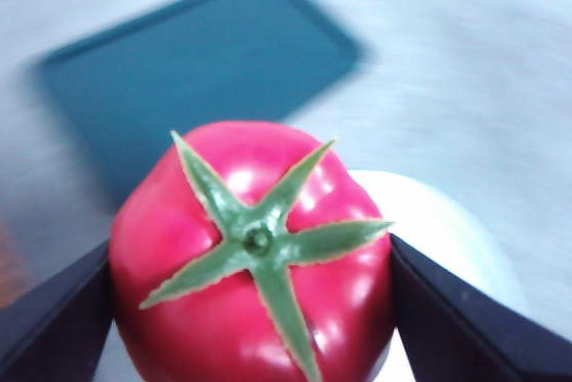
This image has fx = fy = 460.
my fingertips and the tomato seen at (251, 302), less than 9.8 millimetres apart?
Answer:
no
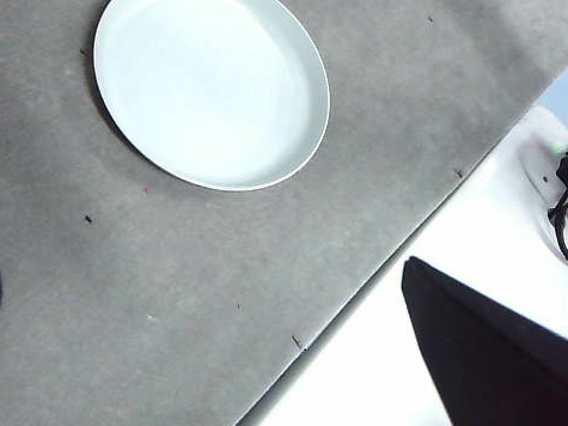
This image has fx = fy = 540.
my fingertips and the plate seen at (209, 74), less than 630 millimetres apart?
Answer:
yes
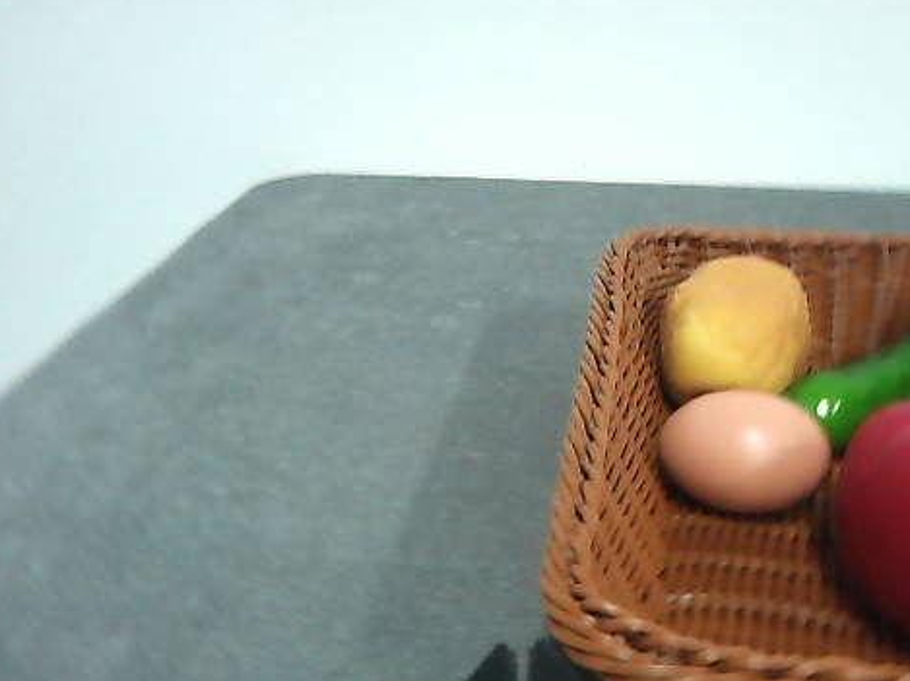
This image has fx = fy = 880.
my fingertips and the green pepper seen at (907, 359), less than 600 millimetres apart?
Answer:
yes
